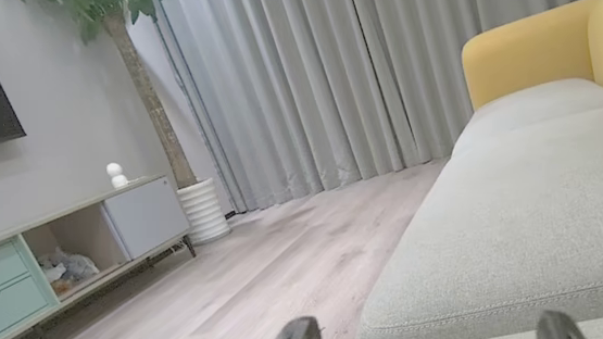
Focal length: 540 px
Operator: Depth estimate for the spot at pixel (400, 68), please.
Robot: 369.5 cm
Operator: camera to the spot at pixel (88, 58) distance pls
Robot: 354.6 cm
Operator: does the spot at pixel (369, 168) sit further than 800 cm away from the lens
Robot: Nope
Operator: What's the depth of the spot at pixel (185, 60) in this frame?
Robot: 421.7 cm
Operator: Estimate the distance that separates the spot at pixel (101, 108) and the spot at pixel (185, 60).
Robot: 89.4 cm
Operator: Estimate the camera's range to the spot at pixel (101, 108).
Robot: 349.4 cm
